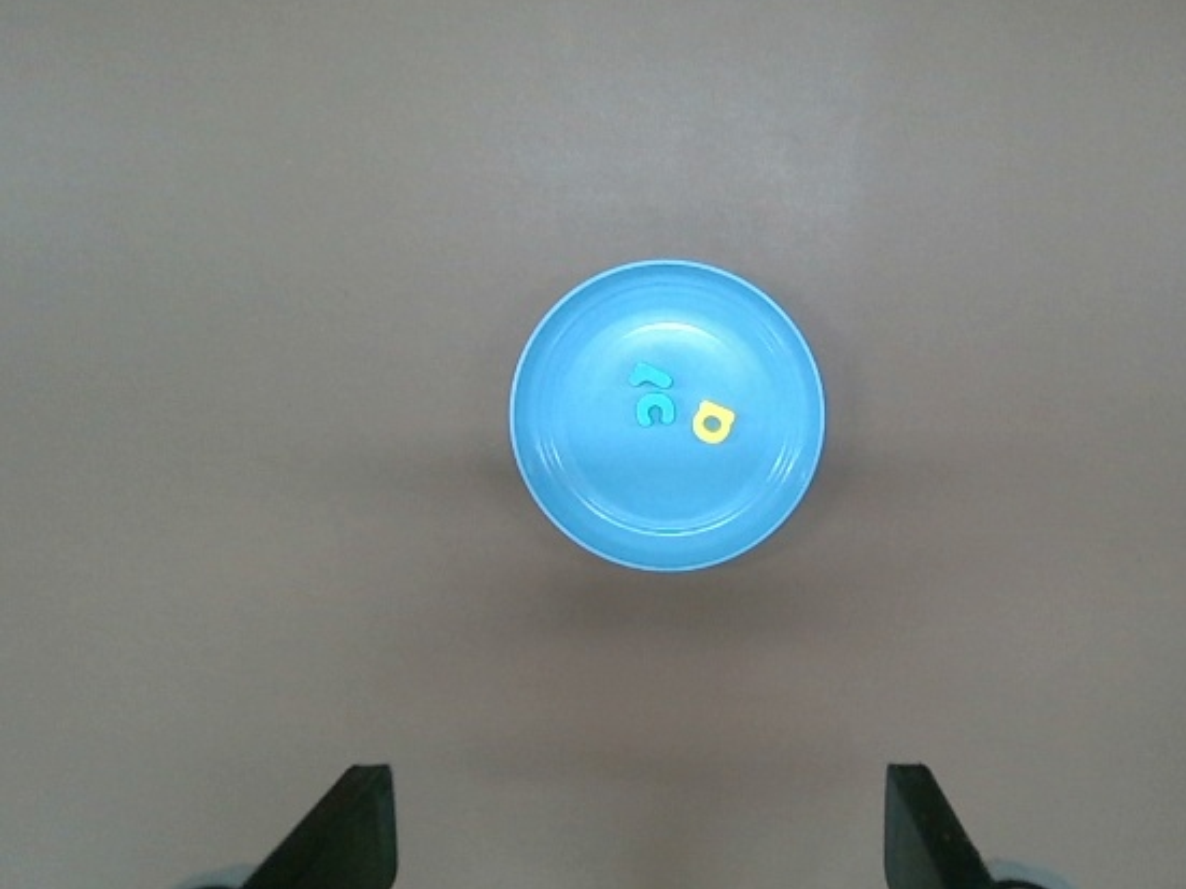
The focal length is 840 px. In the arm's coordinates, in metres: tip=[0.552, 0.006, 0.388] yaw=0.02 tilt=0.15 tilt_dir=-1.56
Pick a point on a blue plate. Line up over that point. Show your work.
Blue plate: at (668, 388)
Where the gripper would land: (680, 423)
Gap right in the image ~ -0.008 m
Gap up in the image ~ 0.023 m
Image right, in the arm's axes = (cos(yaw), sin(yaw)) = (cos(0.02), sin(0.02)) = (1.000, 0.020)
Image up, in the arm's axes = (-sin(yaw), cos(yaw)) = (-0.020, 1.000)
Move = gap right * image right + gap up * image up = -0.008 * (1.000, 0.020) + 0.023 * (-0.020, 1.000) = (-0.008, 0.023) m
New position = tip + move = (0.552, 0.006) + (-0.008, 0.023) = (0.544, 0.029) m
Length of the move = sqrt((-0.008)**2 + 0.023**2) = 0.024 m
Lined up before moving (within 0.02 m)? 0.024 >= 0.02, so no
